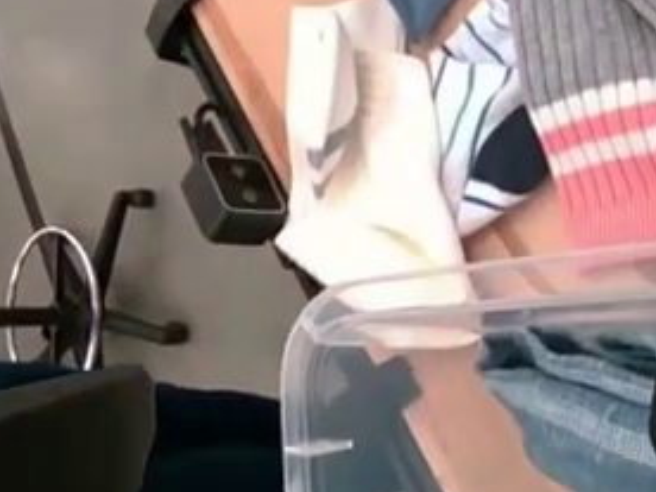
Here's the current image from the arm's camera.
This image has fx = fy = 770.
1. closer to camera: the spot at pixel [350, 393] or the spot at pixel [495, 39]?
The spot at pixel [350, 393]
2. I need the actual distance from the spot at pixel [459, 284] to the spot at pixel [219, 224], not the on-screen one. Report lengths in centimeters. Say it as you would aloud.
Twenty-four centimetres
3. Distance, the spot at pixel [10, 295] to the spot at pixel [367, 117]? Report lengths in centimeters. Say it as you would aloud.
Two hundred seventeen centimetres
